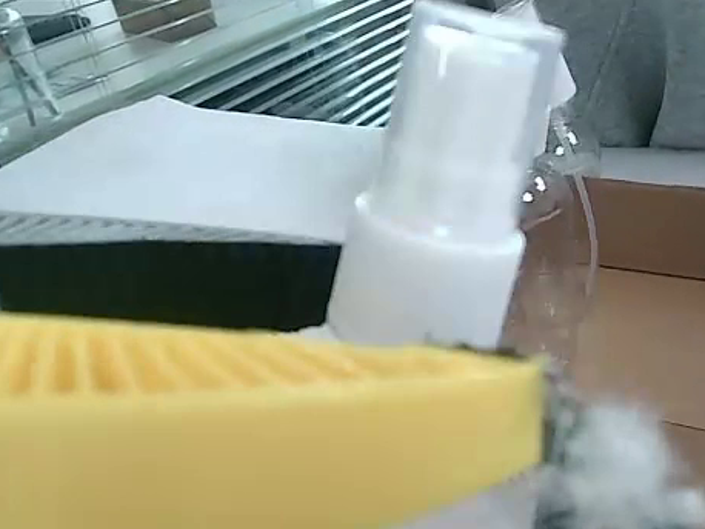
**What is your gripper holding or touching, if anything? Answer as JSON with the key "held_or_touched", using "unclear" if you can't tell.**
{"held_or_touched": "unclear"}

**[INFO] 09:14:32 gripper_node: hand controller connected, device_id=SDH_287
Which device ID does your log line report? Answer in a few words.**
SDH_287

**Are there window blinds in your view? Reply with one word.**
Yes

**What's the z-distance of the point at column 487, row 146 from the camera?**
83 millimeters.

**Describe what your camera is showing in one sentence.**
A yellow ribbed gripper finger is in the foreground, with a white spray top under a clear cap behind it, a clear bottle-like object with a thin tube, white and brown surfaces, and window blinds in the background.

